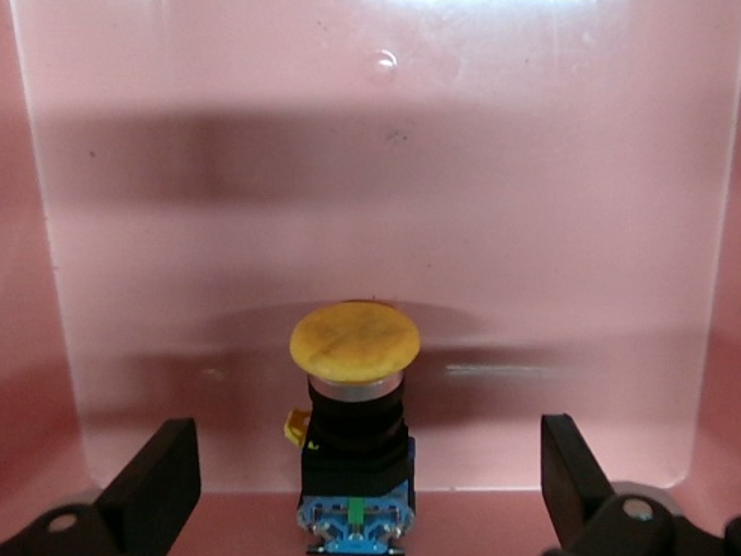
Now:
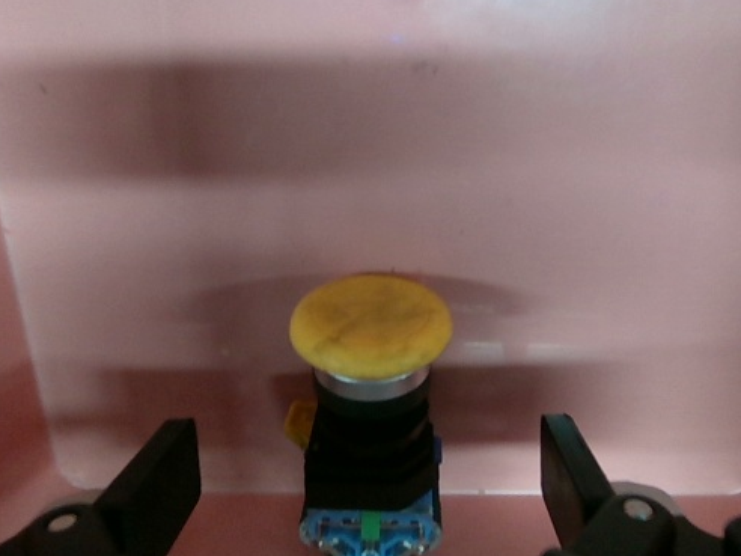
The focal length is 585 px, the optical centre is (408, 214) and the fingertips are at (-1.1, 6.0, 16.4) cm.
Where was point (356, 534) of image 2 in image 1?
[344, 518]
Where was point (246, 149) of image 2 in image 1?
[252, 192]
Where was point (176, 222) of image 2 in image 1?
[194, 256]
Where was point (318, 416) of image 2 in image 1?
[312, 418]
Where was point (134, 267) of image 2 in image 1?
[159, 294]
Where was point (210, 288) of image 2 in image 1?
[222, 314]
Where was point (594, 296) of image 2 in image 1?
[536, 314]
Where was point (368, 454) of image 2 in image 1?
[353, 446]
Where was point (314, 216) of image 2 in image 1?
[309, 251]
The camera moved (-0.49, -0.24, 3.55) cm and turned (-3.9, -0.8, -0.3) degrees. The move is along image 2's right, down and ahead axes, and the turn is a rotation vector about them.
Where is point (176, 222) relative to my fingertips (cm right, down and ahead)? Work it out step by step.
Same point in image 1: (194, 256)
Lens distortion: small
Corrected for the turn = (194, 256) rotated by (3.9, 0.8, 0.3) degrees = (204, 215)
Parallax in x = 204 - 176 = 28 px
Pixels from centre = 204 - 408 = -204 px
Depth = (focal length · move right - pixels from centre · move ahead) / parallax = (585 · (-0.49) - (-204) · 3.55) / 28 = (-286.65 - (-724.2)) / 28 = 437.55 / 28 = 15.6 cm
Right of the camera = (x - centre x) · depth / focal length = (176 - 408) · 15.6 / 585 = -6.2 cm
Down from the camera = (y - centre y) · depth / focal length = (222 - 214) · 15.6 / 585 = 0.2 cm
Offset = (right, down, depth) - fingertips = (-6.2, 0.2, 15.6) - (-1.1, 6.0, 16.4) = (-5.1, -5.8, -0.8) cm
Would closing now pinch that exact spot? no
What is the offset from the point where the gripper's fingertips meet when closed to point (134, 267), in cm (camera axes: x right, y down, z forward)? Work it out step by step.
Same point in image 1: (159, 294)
Lens distortion: small
Corrected for the turn = (159, 294) rotated by (3.9, 0.8, 0.3) degrees = (170, 252)
Parallax in x = 170 - 134 = 36 px
Pixels from centre = 170 - 408 = -238 px
Depth = (focal length · move right - pixels from centre · move ahead) / parallax = (585 · (-0.49) - (-238) · 3.55) / 36 = (-286.65 - (-844.9)) / 36 = 558.25 / 36 = 15.5 cm
Right of the camera = (x - centre x) · depth / focal length = (134 - 408) · 15.5 / 585 = -7.3 cm
Down from the camera = (y - centre y) · depth / focal length = (267 - 214) · 15.5 / 585 = 1.4 cm
Offset = (right, down, depth) - fingertips = (-7.3, 1.4, 15.5) - (-1.1, 6.0, 16.4) = (-6.2, -4.6, -0.9) cm
Would closing now pinch that exact spot? no
